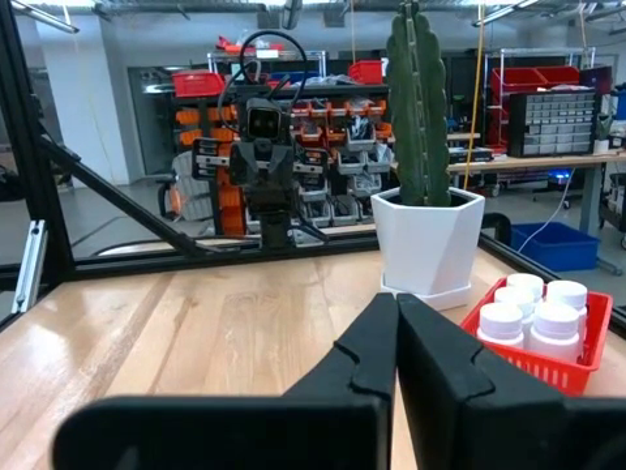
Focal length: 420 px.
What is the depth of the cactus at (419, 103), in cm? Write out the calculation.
Real size ~ 6.5 cm
Edges: (390, 105), (445, 102)
Size in pixels = sqrt((445 - 390)**2 + (105 - 102)**2) = 55 px
Distance = focal length * real size / size in pixels = 420 * 6.5 / 55 = 49.6 cm
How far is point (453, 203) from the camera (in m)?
0.56
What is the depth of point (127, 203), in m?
0.69
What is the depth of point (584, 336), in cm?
39.1
